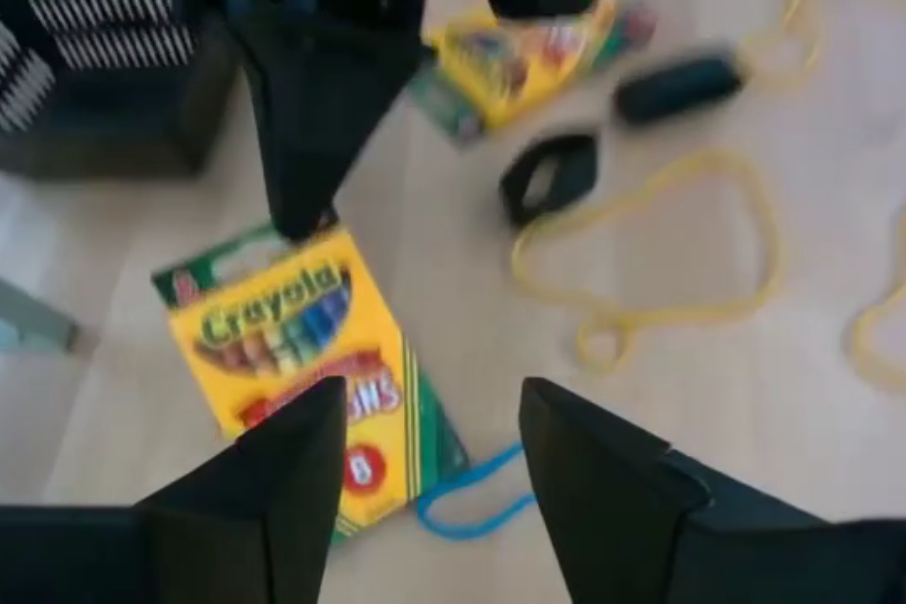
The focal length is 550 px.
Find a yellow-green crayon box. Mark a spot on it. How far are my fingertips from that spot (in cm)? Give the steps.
Where the fingertips would meet: pixel (432, 402), depth ≈ 11.0 cm
Yellow-green crayon box: pixel (282, 321), depth ≈ 18.9 cm
Ahead = object depth - fingertip depth = 18.9 - 11.0 = 7.9 cm
Right of the fingertips ≈ -4.5 cm
Down from the fingertips ≈ -1.4 cm
Total distance = sqrt(ahead^2 + right^2 + down^2) = sqrt(7.9^2 + (-4.5)^2 + (-1.4)^2) = 9.2 cm
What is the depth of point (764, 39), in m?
0.266
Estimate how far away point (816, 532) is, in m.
0.042
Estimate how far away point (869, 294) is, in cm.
20.5
